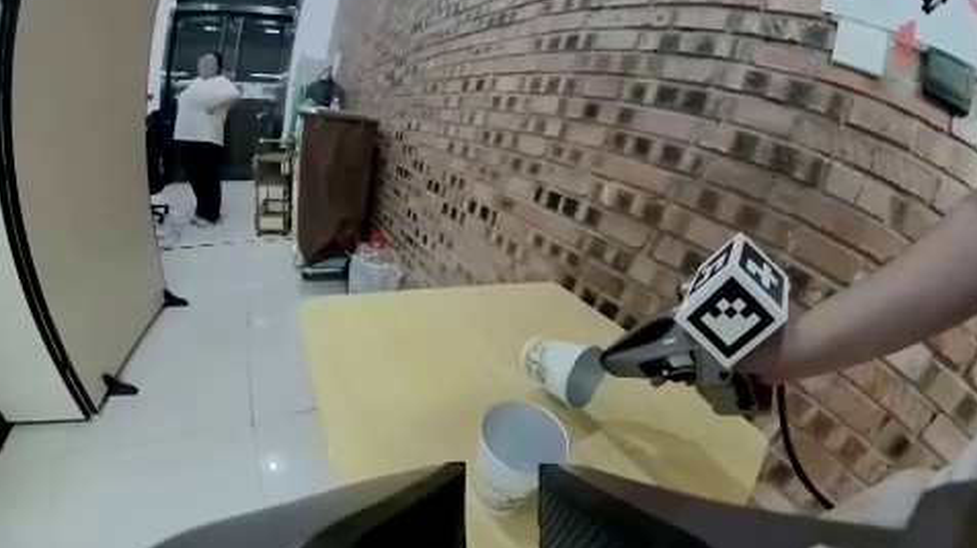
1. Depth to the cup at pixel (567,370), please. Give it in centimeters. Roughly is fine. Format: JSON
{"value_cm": 35}
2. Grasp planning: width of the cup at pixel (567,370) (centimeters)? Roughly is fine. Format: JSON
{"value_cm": 7}
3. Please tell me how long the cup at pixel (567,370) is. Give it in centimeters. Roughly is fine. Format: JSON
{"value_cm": 10}
